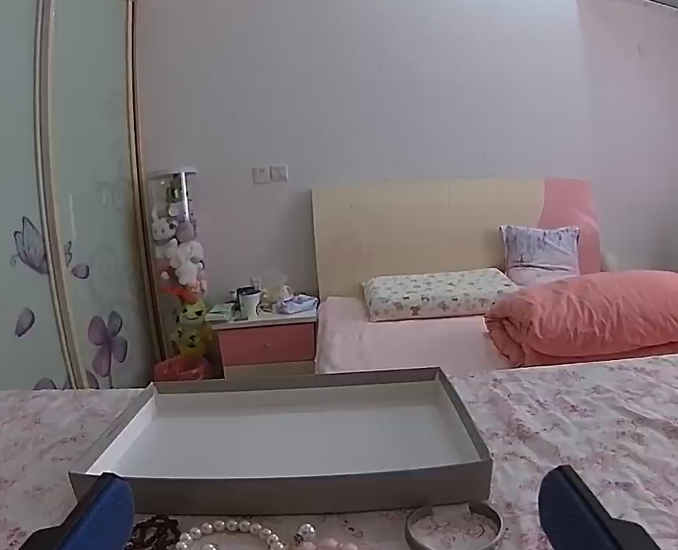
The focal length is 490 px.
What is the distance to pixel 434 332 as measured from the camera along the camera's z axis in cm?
177.9

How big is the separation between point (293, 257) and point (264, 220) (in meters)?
0.239

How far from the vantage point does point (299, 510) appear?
0.318 metres

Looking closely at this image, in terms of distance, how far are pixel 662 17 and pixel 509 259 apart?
200.4cm

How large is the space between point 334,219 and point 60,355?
4.545ft

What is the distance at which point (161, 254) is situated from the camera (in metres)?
2.248

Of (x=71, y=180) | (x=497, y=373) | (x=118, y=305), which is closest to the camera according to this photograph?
(x=497, y=373)

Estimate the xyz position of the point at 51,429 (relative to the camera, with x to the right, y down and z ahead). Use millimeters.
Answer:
(-335, 170, 477)

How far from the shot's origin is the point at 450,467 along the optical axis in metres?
0.312

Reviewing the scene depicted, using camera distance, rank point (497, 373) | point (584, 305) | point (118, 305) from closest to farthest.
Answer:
point (497, 373) < point (584, 305) < point (118, 305)

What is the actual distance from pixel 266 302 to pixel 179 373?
1.728 feet

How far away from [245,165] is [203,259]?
52.4cm

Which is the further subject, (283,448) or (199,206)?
(199,206)

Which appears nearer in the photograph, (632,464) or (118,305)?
(632,464)

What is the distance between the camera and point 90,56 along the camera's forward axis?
5.979 ft

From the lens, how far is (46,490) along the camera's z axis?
349 mm

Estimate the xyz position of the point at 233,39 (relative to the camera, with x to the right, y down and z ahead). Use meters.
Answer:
(-0.540, -1.238, 2.303)

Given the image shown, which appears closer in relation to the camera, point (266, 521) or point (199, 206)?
point (266, 521)

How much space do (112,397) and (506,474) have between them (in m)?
0.486

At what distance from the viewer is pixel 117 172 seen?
213.7cm

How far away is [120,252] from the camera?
2.135m

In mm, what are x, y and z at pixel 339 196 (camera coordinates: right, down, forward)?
(2, -381, 2354)

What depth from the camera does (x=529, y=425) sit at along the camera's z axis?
0.427 m
